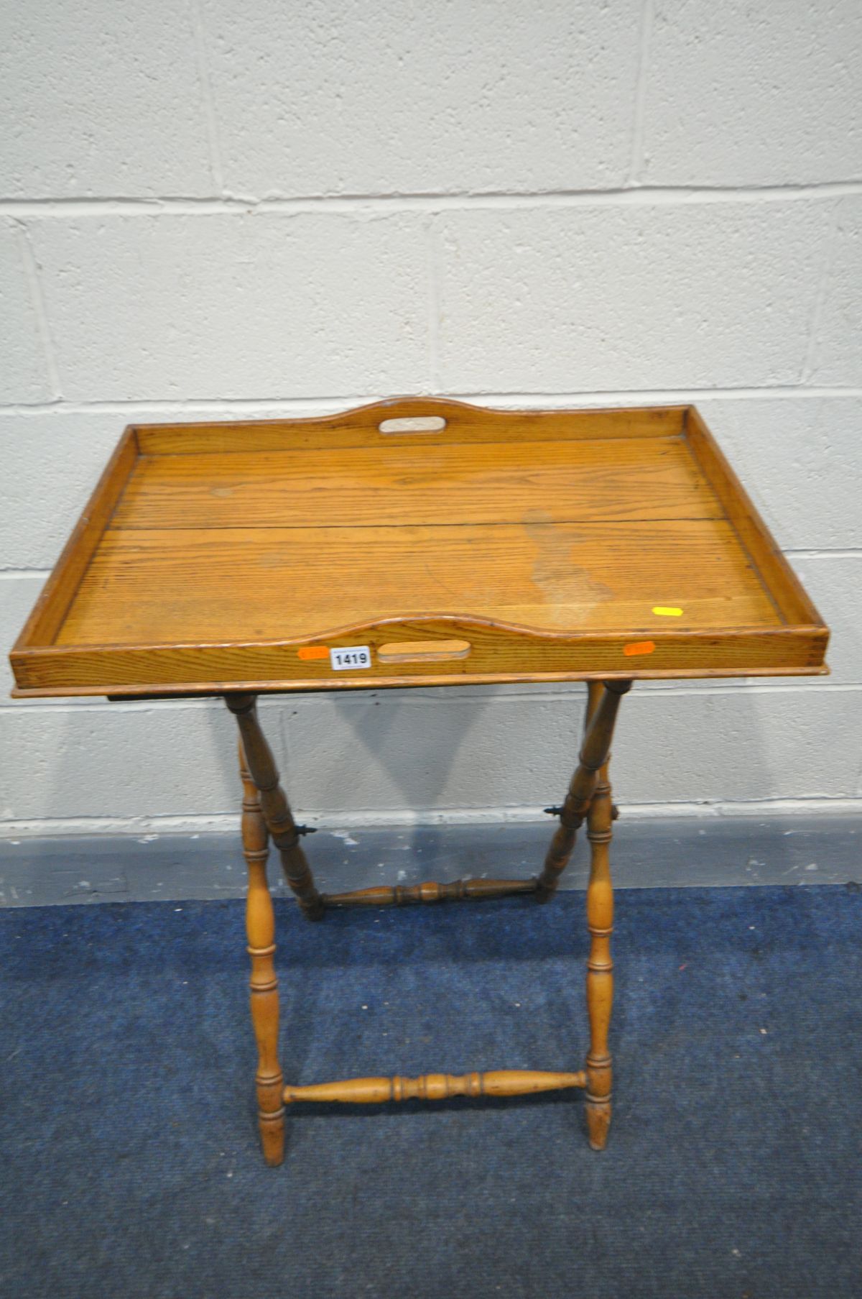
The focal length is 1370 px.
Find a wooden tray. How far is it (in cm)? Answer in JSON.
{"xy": [414, 553], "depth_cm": 132.0}
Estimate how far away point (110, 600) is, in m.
1.260
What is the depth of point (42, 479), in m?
1.622
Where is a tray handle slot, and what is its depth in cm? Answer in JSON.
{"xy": [422, 651], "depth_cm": 119.7}
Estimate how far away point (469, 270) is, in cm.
152.5
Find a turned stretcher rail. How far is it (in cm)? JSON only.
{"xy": [437, 1088], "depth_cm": 156.5}
